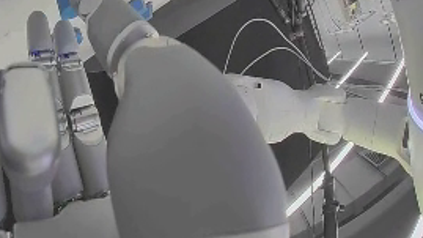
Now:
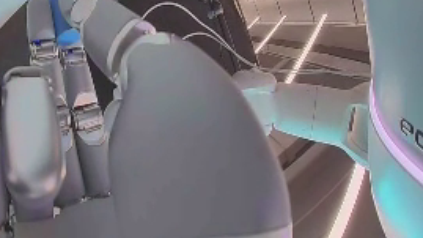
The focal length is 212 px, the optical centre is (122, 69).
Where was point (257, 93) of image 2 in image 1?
[327, 102]
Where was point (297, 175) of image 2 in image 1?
[362, 230]
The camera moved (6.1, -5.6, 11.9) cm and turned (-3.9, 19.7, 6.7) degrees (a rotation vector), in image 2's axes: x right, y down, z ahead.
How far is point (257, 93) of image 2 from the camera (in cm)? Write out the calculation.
In image 1: (327, 102)
Lens distortion: too large to triangulate
Estimated depth: about 38.7 cm
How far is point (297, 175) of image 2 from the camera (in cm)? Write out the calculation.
In image 1: (362, 230)
Lens distortion: too large to triangulate
Estimated depth: about 258.8 cm
